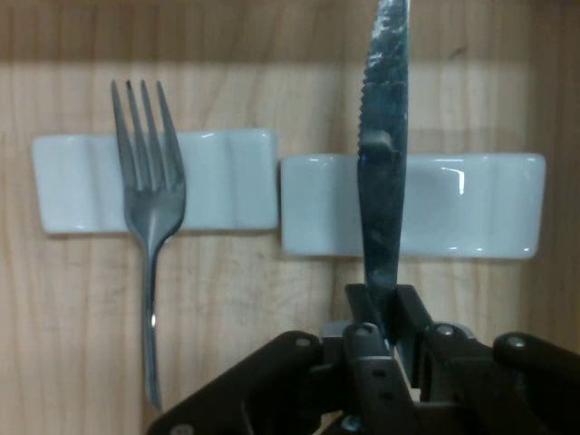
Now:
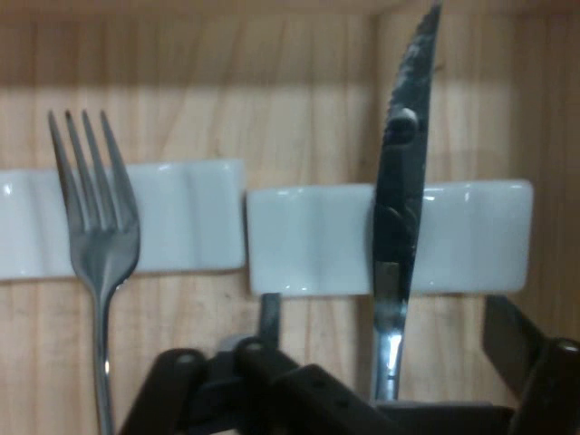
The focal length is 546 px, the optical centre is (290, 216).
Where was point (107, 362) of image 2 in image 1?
[153, 312]
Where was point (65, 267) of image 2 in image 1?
[119, 223]
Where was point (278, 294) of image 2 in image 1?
[307, 255]
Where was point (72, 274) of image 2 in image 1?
[125, 229]
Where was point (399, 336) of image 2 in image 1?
moved
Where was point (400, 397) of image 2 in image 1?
hidden
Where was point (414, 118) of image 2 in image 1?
moved
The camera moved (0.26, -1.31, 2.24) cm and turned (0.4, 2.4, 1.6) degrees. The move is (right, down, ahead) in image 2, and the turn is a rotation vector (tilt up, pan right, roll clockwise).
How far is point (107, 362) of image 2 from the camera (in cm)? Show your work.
Match in image 1: (153, 312)
Lens distortion: small
Without the rotation = (153, 312) rotated by (-0.4, -2.4, -1.6) degrees = (131, 321)
Parallax in y = 321 − 362 = -41 px
Pixels from centre = 321 − 216 = 105 px
Depth = (focal length × move down − pixels from centre × move ahead) / parallax = (546 × (-1.31) − 105 × 2.24) / (-41) = (-715.26 − 235.2) / (-41) = -950.46 / (-41) = 23.2 cm
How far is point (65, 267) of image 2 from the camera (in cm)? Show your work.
Match in image 1: (119, 223)
Lens distortion: small
Without the rotation = (119, 223) rotated by (-0.4, -2.4, -1.6) degrees = (94, 232)
Parallax in y = 232 − 267 = -35 px
Pixels from centre = 232 − 216 = 16 px
Depth = (focal length × move down − pixels from centre × move ahead) / parallax = (546 × (-1.31) − 16 × 2.24) / (-35) = (-715.26 − 35.84) / (-35) = -751.1 / (-35) = 21.5 cm
